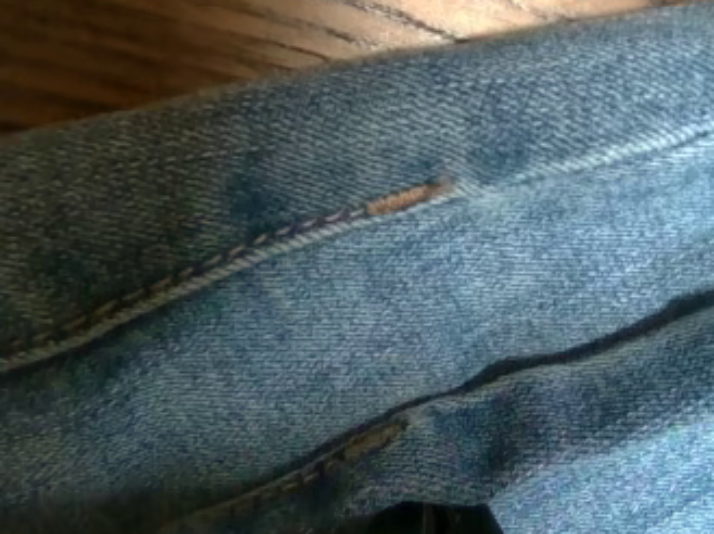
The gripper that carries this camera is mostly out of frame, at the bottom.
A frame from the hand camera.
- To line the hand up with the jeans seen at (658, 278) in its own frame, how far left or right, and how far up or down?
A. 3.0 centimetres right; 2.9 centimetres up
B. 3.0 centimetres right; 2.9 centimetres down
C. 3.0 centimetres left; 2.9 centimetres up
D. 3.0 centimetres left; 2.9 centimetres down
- A
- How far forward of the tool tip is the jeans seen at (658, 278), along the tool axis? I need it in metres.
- 0.013 metres
